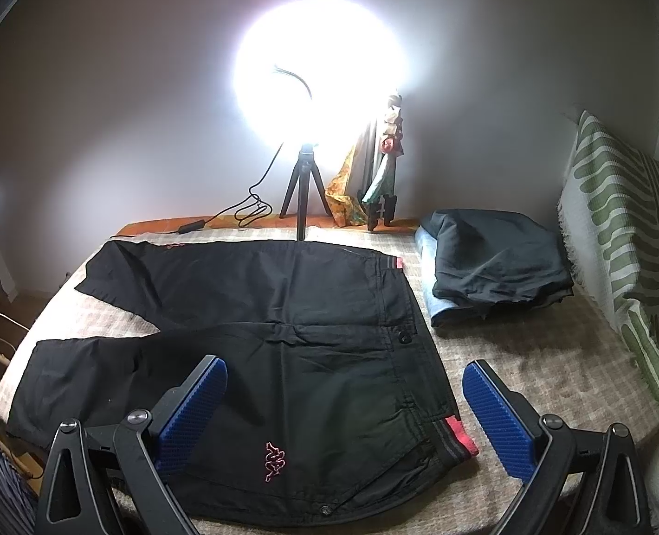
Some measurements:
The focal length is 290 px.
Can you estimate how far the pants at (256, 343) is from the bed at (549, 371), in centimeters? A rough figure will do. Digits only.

39

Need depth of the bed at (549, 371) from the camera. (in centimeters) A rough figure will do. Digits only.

27

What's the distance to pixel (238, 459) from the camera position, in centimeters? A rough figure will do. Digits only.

21

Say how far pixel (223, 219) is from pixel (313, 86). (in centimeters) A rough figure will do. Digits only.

38

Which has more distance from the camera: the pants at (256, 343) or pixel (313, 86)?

pixel (313, 86)

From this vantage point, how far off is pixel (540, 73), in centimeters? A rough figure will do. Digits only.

45

